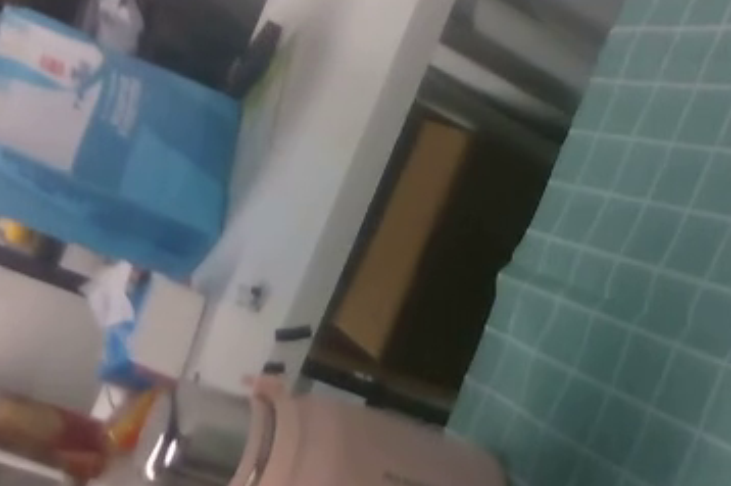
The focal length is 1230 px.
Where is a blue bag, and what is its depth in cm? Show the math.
Location: (88, 150)
Opposite edges: (64, 239), (133, 55)
Size in pixels = √((133 − 64)² + (239 − 55)²) = 197 px
Real size ≈ 25.2 cm
Distance = focal length × real size / size in pixels = 1230 × 25.2 / 197 = 157.3 cm
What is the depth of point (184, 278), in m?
1.637
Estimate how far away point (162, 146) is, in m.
1.588
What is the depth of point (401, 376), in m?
2.067
